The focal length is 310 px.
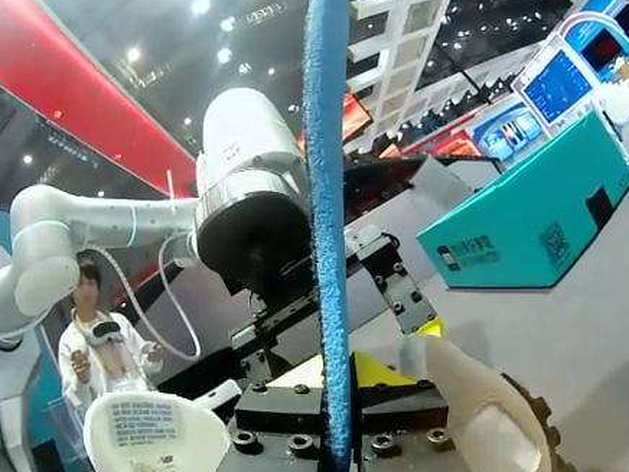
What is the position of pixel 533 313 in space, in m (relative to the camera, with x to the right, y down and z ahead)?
(0.236, 0.084, 0.263)

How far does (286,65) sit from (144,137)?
3.180 m

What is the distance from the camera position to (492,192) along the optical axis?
1.026 feet

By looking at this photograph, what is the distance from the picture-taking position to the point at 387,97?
729.5 cm

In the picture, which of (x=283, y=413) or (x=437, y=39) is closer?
(x=283, y=413)

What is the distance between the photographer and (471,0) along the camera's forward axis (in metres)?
5.003

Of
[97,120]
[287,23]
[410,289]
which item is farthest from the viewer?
[287,23]

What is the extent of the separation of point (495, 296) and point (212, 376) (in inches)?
101.49

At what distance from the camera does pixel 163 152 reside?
553.8 centimetres

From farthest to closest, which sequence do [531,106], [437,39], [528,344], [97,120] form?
[437,39] → [531,106] → [97,120] → [528,344]

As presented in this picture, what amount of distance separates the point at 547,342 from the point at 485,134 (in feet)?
25.934

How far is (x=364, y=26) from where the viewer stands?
5420 mm

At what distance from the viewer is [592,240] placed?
0.281 m

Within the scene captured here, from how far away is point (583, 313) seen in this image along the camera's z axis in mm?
187

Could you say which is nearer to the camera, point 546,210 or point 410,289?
point 410,289

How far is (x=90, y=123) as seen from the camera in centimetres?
416.4

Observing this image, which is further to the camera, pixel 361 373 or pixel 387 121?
pixel 387 121

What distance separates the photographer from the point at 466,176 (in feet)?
8.813

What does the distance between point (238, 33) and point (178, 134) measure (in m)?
2.398

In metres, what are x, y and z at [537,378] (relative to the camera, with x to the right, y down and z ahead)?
(0.168, 0.110, 0.169)

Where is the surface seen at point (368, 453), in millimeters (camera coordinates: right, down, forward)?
(12, 54, 62)

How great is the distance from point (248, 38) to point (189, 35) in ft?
3.720

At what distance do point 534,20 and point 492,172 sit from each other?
7.089 m
